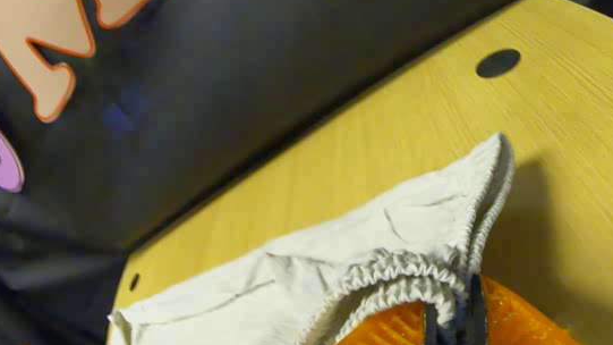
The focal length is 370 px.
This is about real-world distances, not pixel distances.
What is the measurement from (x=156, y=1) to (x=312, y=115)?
0.944ft

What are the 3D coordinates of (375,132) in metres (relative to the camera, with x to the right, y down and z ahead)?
(0.077, -0.051, 0.400)

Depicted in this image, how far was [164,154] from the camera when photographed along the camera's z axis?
56.7cm

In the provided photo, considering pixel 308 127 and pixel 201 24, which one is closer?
pixel 201 24

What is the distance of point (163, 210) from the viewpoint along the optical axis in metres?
0.670

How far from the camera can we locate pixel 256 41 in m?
0.430

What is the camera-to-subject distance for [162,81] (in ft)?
1.566

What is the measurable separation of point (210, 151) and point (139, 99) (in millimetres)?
144

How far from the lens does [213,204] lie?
0.611 m

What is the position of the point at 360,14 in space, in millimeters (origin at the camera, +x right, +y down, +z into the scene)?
(54, -212, 395)

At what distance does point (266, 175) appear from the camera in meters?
0.534

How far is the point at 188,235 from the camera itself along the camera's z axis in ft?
2.003

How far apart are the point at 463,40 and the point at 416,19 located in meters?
0.068

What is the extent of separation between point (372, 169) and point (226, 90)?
24.7cm

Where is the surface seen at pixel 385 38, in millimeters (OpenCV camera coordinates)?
(91, -189, 415)

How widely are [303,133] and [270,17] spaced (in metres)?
0.196

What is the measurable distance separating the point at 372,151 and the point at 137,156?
16.17 inches

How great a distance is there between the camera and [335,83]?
0.468 metres

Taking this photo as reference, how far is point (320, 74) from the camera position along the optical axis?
0.458m
